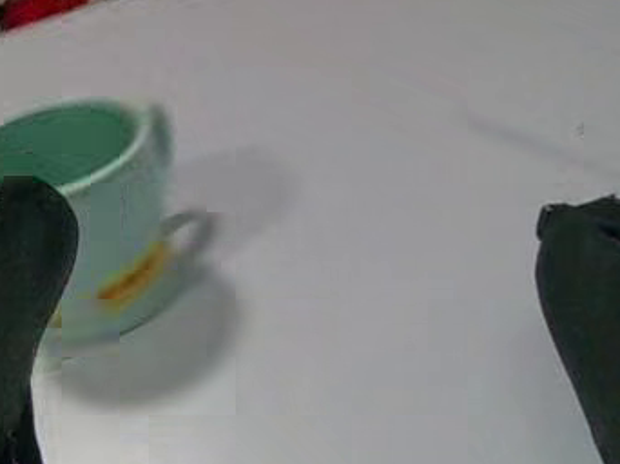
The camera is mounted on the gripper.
[INFO] point (x=145, y=328) depth: 0.319 m
[INFO] point (x=435, y=379) to point (x=125, y=234) straight line: 0.130 m
[INFO] excess range of point (x=435, y=379) relative to point (x=58, y=200): 0.189 m
[INFO] point (x=125, y=234) distance from viewpoint: 0.289 m
[INFO] camera-to-point (x=595, y=392) distance: 0.091 m
[INFO] point (x=316, y=394) camera range: 0.285 m
[INFO] range to point (x=73, y=124): 0.317 m
